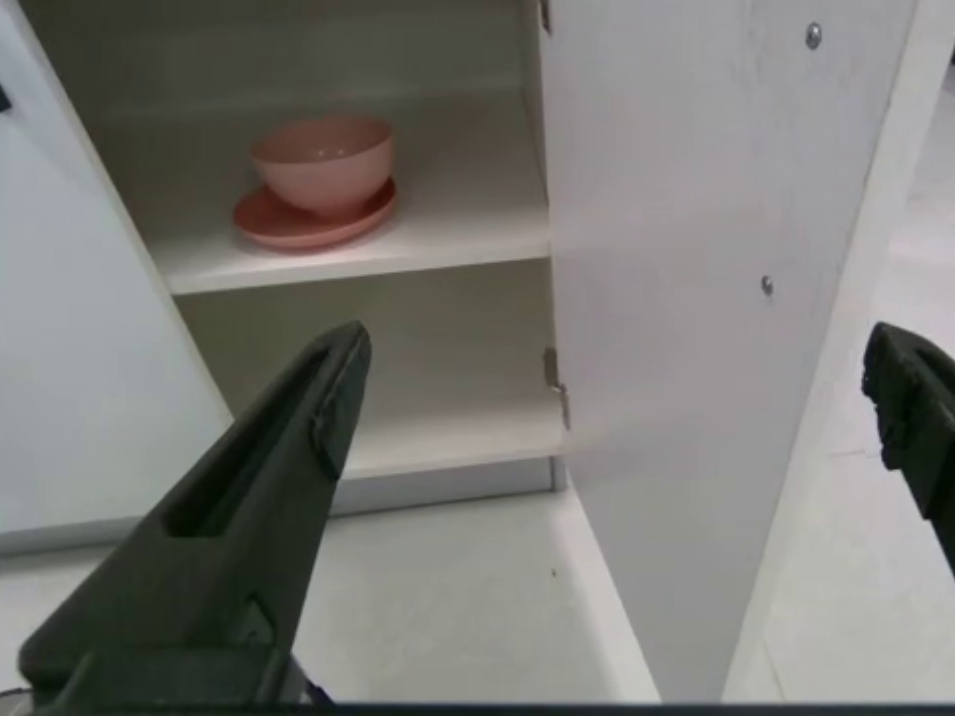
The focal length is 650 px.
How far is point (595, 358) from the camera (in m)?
0.569
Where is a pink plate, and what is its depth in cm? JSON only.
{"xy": [289, 229], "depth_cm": 64.4}
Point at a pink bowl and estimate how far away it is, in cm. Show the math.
Position in the image: (307, 176)
Edges: (255, 166), (390, 166)
Apparent size = 390 - 255 = 135 px
Real size ≈ 12.7 cm
Distance from the camera = focal length * real size / apparent size = 650 * 12.7 / 135 = 61.1 cm
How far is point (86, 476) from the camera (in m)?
0.725
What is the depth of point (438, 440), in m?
0.824
